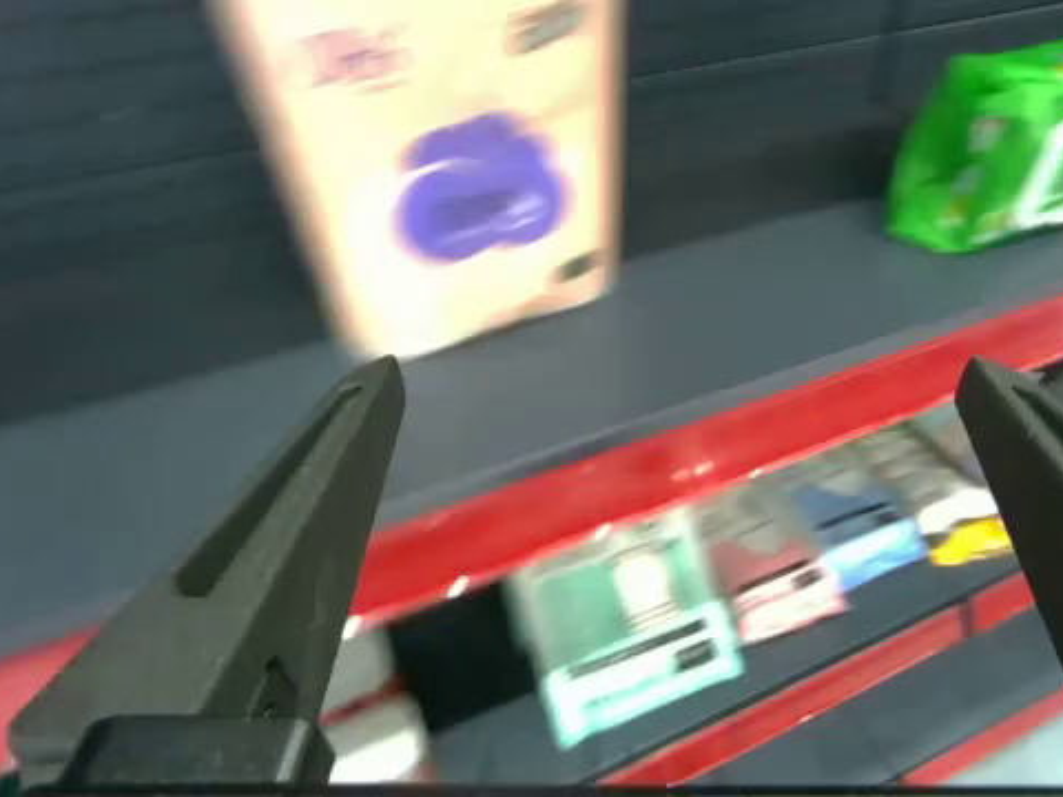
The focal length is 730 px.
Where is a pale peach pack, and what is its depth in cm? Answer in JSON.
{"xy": [437, 102], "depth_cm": 31.6}
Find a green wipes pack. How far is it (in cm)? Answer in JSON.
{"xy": [1046, 131], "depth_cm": 40.0}
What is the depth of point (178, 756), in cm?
6.2
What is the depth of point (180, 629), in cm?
7.4
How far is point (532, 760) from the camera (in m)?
0.633
